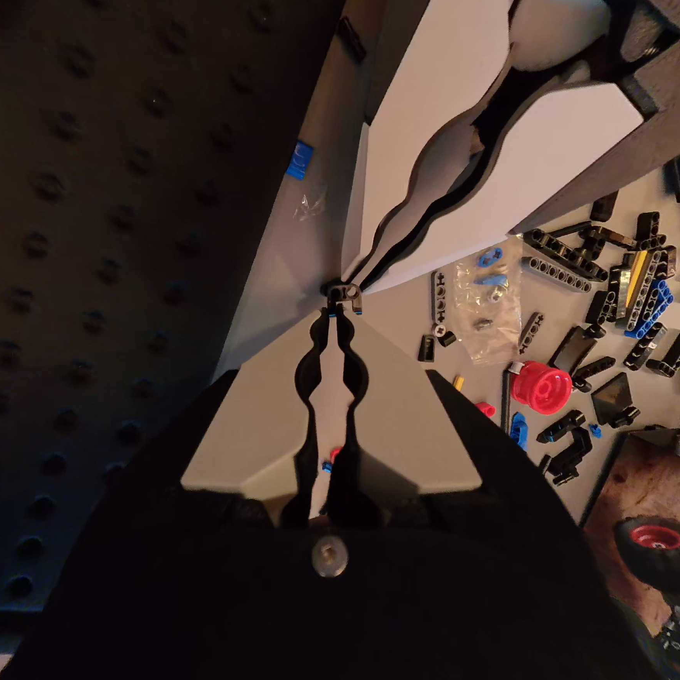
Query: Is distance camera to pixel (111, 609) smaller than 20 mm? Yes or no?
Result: No
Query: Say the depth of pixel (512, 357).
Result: Roughly 207 mm.
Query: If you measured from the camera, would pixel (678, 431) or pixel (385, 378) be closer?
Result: It's pixel (385, 378).
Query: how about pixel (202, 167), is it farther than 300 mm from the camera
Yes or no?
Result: No
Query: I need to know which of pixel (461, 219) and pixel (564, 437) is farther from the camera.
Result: Looks like pixel (564, 437).
